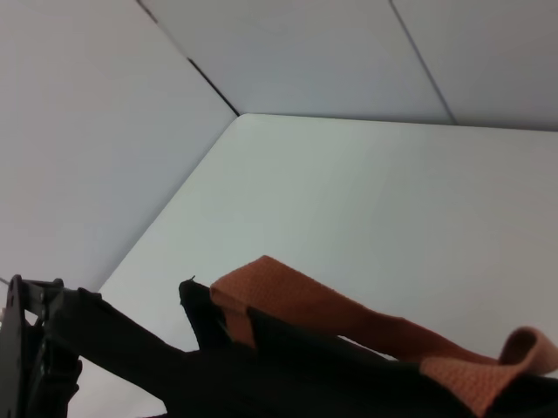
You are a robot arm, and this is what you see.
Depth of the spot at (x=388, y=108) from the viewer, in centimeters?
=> Close to 60.4 cm.
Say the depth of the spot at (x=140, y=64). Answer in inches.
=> 30.5 in from the camera.
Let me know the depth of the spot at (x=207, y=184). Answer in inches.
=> Looks like 30.7 in.
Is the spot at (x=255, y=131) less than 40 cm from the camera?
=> no
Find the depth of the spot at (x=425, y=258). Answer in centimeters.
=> Looks like 46.3 cm.
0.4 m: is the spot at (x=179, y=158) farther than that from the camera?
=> yes
